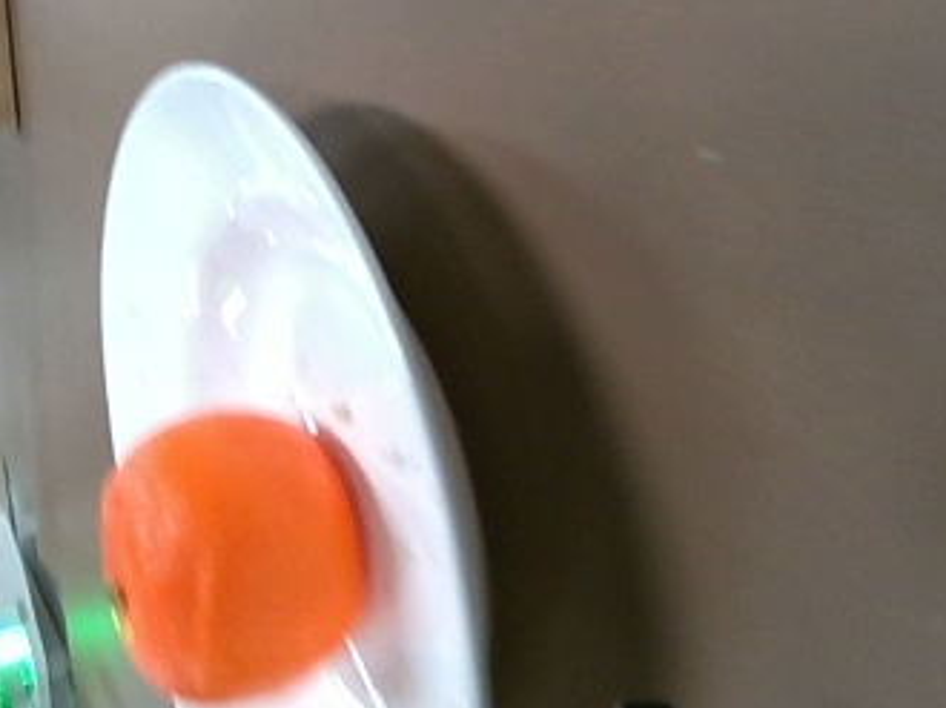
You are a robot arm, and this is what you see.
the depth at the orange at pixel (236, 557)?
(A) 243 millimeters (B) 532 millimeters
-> A
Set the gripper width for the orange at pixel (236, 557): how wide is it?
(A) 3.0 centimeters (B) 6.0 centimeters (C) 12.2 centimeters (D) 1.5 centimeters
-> B
